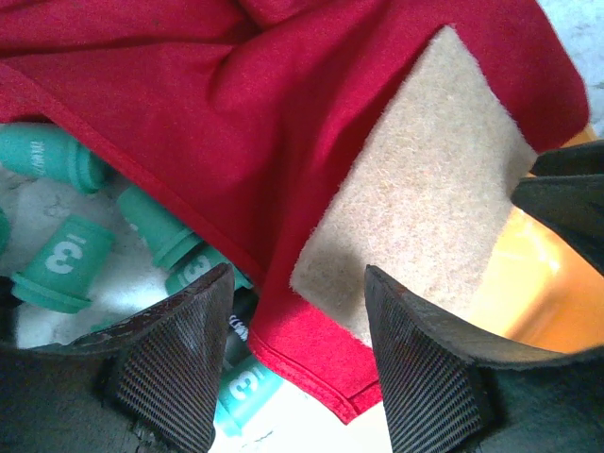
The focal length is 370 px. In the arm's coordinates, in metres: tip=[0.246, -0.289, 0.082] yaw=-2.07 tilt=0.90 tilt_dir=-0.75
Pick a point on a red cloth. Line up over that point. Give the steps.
Red cloth: at (238, 110)
Where the gripper would land: (276, 267)
Offset right in the picture ≈ -0.013 m
Offset up in the picture ≈ 0.078 m
Picture right, in the arm's axes = (cos(yaw), sin(yaw)) = (cos(-2.07), sin(-2.07)) = (-0.479, -0.878)
Picture up, in the arm's axes = (-sin(yaw), cos(yaw)) = (0.878, -0.479)
Move = offset right × picture right + offset up × picture up = -0.013 × (-0.479, -0.878) + 0.078 × (0.878, -0.479) = (0.075, -0.026) m
New position = tip + move = (0.246, -0.289) + (0.075, -0.026) = (0.321, -0.315) m
Length of the move = √(0.075² + (-0.026)²) = 0.079 m
Lined up to begin with (within 0.02 m)? 0.079 ≥ 0.02, so no
